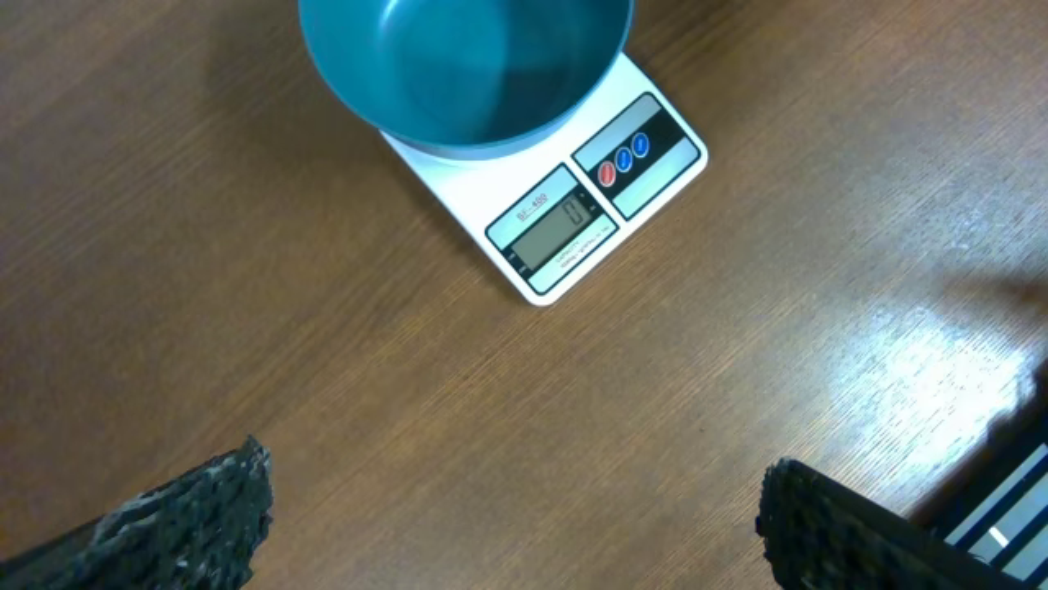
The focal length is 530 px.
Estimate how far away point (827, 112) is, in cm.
36.2
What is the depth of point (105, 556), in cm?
6.0
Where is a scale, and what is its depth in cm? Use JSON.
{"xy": [551, 204], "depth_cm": 33.5}
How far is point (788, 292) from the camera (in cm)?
34.8
